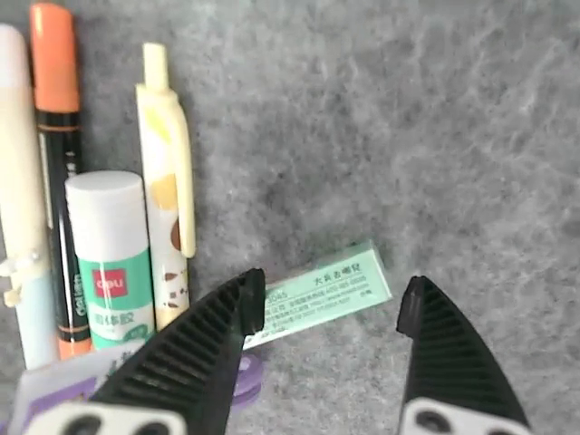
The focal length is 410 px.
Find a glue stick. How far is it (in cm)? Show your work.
Location: (109, 264)
Edges: (101, 171), (127, 340)
Apparent size = √((127 - 101)² + (340 - 171)²) = 171 px
Physical size ≈ 5.1 cm
Depth = focal length · physical size / apparent size = 410 · 5.1 / 171 = 12.2 cm
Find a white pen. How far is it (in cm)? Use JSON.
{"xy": [19, 181], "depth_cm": 11.8}
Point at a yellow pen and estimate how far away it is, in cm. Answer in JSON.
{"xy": [167, 181], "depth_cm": 11.4}
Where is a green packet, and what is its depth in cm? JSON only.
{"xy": [335, 280], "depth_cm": 12.9}
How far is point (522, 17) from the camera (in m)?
0.11
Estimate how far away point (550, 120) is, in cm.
11.5
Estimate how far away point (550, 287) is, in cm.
13.4
